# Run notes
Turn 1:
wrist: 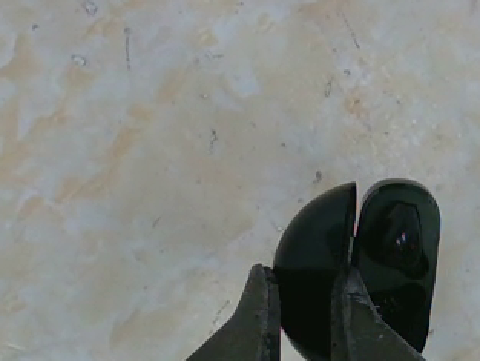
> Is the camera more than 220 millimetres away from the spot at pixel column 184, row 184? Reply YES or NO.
YES
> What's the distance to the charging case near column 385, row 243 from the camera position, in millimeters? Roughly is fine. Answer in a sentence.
The photo places the charging case near column 385, row 243 at a depth of 142 millimetres.
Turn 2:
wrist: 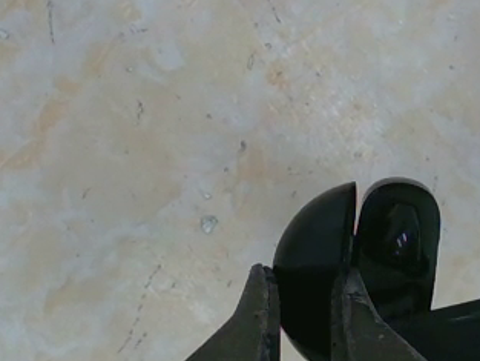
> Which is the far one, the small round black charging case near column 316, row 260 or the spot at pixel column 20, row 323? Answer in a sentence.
Between the small round black charging case near column 316, row 260 and the spot at pixel column 20, row 323, the more distant from the lens is the spot at pixel column 20, row 323.
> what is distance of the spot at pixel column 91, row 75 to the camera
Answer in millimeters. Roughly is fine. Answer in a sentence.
The photo places the spot at pixel column 91, row 75 at a depth of 295 millimetres.
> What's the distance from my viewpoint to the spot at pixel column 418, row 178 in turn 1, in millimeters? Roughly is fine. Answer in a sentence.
The camera's distance to the spot at pixel column 418, row 178 in turn 1 comes out to 299 millimetres.
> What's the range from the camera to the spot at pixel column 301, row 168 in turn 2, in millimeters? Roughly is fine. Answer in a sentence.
The spot at pixel column 301, row 168 in turn 2 lies at roughly 321 millimetres from the camera.
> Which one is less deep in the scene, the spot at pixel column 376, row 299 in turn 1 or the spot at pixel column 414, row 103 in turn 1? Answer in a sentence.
Of the spot at pixel column 376, row 299 in turn 1 and the spot at pixel column 414, row 103 in turn 1, the shallower in depth is the spot at pixel column 376, row 299 in turn 1.
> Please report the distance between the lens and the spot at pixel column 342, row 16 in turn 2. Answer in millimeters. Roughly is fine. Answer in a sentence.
The camera depth at the spot at pixel column 342, row 16 in turn 2 is 319 millimetres.
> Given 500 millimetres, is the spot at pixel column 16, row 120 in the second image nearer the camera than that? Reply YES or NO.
YES
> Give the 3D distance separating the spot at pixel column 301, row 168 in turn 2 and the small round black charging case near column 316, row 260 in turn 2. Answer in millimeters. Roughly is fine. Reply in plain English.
Straight-line distance, the spot at pixel column 301, row 168 in turn 2 to the small round black charging case near column 316, row 260 in turn 2: 189 millimetres.
